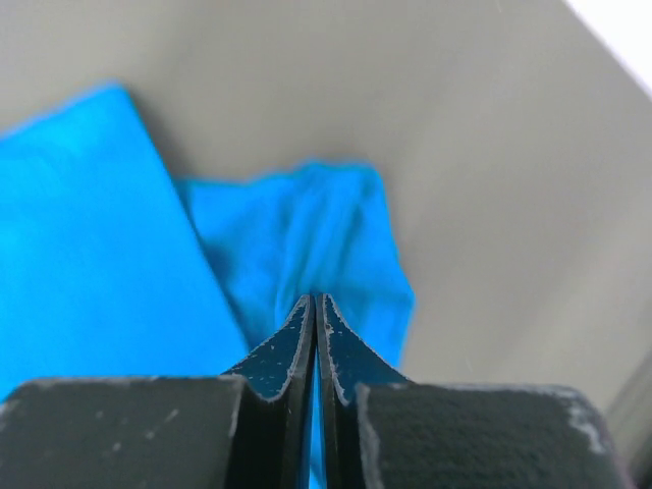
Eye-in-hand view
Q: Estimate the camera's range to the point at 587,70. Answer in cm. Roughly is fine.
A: 17 centimetres
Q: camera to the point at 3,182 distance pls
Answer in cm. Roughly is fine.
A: 13 centimetres
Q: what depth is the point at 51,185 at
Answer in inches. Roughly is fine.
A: 5 inches
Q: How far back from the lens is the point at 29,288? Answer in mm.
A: 138 millimetres
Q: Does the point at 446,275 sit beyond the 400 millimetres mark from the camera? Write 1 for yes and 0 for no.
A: 0
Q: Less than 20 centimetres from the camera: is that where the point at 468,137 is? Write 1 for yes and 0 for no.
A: 1
